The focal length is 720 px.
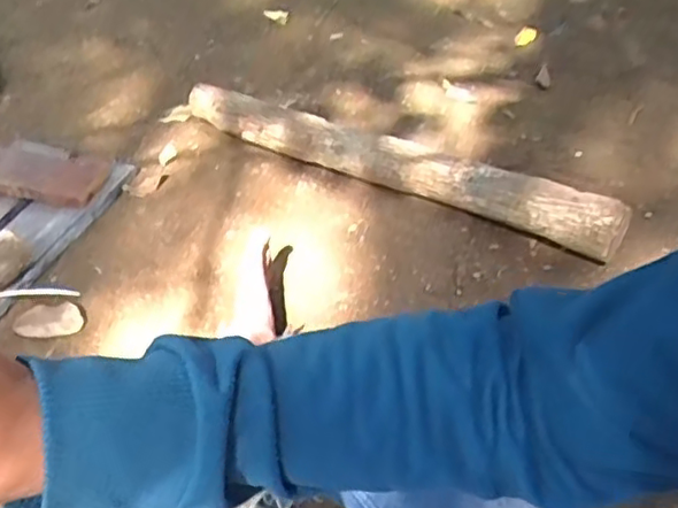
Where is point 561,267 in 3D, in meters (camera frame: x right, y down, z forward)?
(0.344, 0.020, 1.115)

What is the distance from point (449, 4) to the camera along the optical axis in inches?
77.31

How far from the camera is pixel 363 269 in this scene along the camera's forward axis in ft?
3.828

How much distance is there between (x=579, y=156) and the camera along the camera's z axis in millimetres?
1283

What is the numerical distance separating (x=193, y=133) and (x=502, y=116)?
2.100 ft

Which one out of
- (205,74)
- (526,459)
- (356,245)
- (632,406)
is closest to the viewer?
(632,406)

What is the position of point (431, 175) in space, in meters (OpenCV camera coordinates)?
(0.152, -0.129, 1.182)

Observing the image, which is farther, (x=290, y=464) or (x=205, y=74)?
(x=205, y=74)

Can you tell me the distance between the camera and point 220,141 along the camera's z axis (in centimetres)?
144.6

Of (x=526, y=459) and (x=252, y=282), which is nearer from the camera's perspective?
(x=526, y=459)

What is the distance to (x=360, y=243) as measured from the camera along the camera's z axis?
119.6cm

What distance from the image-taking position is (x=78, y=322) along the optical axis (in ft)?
3.787

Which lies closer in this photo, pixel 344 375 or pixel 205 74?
pixel 344 375

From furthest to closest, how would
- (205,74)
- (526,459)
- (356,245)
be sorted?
(205,74)
(356,245)
(526,459)

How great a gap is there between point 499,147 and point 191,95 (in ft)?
2.147

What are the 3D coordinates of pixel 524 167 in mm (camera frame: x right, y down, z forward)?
(327, -153, 1269)

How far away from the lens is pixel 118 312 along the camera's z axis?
3.805ft

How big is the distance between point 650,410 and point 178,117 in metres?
1.392

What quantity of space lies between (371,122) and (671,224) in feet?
1.988

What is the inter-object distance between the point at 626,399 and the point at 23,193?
130.0 centimetres

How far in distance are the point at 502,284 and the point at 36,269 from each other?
795 mm

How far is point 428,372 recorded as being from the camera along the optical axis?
326mm

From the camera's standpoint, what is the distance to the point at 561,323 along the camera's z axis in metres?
0.332
